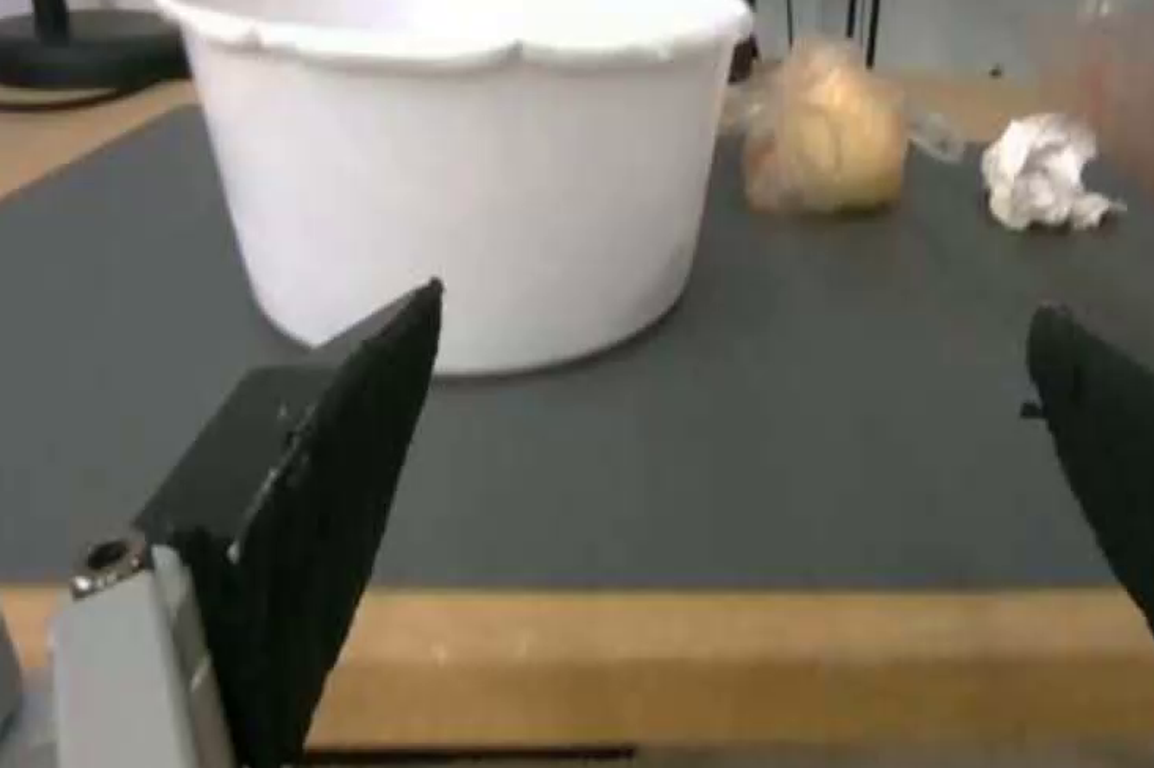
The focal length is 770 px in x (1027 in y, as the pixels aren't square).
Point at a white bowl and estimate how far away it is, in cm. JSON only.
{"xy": [477, 120], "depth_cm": 23.6}
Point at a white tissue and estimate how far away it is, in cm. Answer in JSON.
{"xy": [1033, 167], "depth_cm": 43.8}
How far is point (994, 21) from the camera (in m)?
3.017
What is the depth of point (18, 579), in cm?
19.6
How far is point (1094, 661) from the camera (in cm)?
20.4
